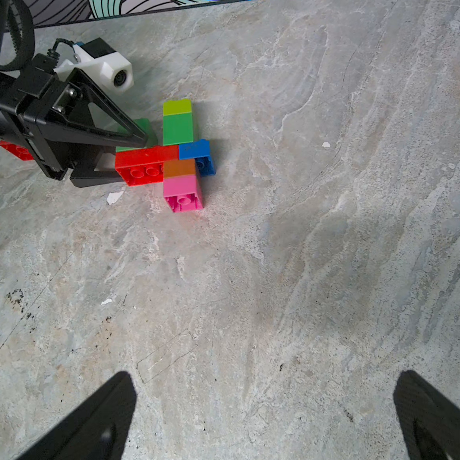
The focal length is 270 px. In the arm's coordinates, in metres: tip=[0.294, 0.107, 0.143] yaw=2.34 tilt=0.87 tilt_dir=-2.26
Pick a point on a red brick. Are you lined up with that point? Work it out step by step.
Red brick: pixel (145, 164)
Where the gripper would land if lowered straight down: (281, 369)
Offset right in the image ≈ -0.137 m
Offset up in the image ≈ 0.181 m
Image right, in the arm's axes = (cos(yaw), sin(yaw)) = (cos(2.34), sin(2.34)) = (-0.696, 0.718)
Image up, in the arm's axes = (-sin(yaw), cos(yaw)) = (-0.718, -0.696)
Move = offset right · image right + offset up · image up = -0.137 · (-0.696, 0.718) + 0.181 · (-0.718, -0.696) = (-0.035, -0.224) m
New position = tip + move = (0.294, 0.107) + (-0.035, -0.224) = (0.259, -0.117) m
Distance to move = √((-0.035)² + (-0.224)²) = 0.227 m
Lined up (within 0.02 m)? 0.227 ≥ 0.02, so no
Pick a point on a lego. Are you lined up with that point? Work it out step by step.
Lego: pixel (181, 152)
Where the gripper would land if lowered straight down: (281, 369)
Offset right in the image ≈ -0.098 m
Offset up in the image ≈ 0.191 m
Image right, in the arm's axes = (cos(yaw), sin(yaw)) = (cos(2.34), sin(2.34)) = (-0.696, 0.718)
Image up, in the arm's axes = (-sin(yaw), cos(yaw)) = (-0.718, -0.696)
Move = offset right · image right + offset up · image up = -0.098 · (-0.696, 0.718) + 0.191 · (-0.718, -0.696) = (-0.069, -0.203) m
New position = tip + move = (0.294, 0.107) + (-0.069, -0.203) = (0.225, -0.096) m
Distance to move = √((-0.069)² + (-0.203)²) = 0.214 m
Lined up (within 0.02 m)? 0.214 ≥ 0.02, so no
